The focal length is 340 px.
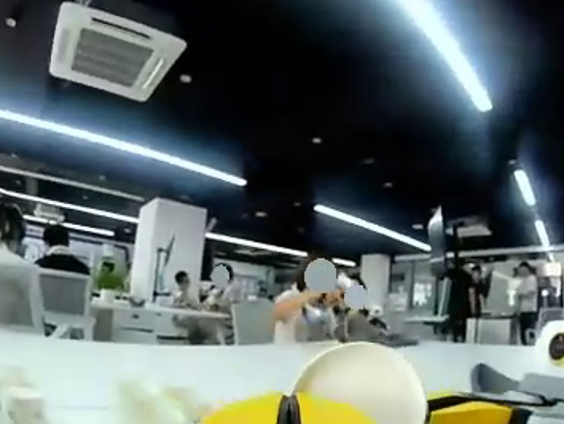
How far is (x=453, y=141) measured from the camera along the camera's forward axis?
10.132 ft

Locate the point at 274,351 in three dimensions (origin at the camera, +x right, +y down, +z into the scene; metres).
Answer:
(-0.030, 0.512, 1.172)

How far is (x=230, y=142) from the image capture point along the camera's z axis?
3622 millimetres

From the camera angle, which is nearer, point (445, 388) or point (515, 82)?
point (445, 388)

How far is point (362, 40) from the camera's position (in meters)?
2.111

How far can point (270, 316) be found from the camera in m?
1.881

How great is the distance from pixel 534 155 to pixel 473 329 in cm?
249.0

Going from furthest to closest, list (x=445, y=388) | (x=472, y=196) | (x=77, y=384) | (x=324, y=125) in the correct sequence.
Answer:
(x=472, y=196) → (x=324, y=125) → (x=445, y=388) → (x=77, y=384)

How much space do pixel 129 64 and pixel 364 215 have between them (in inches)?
160.54

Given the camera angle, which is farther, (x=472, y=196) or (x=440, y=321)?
(x=472, y=196)

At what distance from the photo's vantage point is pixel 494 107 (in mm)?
2461

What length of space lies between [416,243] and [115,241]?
521.5 centimetres

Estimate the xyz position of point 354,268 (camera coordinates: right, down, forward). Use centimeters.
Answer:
(115.2, 89.4, 523.5)

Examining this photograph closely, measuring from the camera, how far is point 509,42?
1759 mm

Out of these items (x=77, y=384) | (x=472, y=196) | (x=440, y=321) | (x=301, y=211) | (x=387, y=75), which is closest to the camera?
(x=77, y=384)

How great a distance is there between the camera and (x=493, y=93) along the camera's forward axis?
2300mm

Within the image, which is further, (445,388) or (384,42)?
(384,42)

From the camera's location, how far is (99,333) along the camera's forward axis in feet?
6.946

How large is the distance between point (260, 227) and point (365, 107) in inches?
117.68

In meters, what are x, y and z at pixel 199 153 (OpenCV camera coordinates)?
(-0.969, -0.694, 3.879)

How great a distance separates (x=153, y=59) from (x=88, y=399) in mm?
2243

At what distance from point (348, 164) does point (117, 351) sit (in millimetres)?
3418

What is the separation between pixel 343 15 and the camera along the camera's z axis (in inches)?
75.41
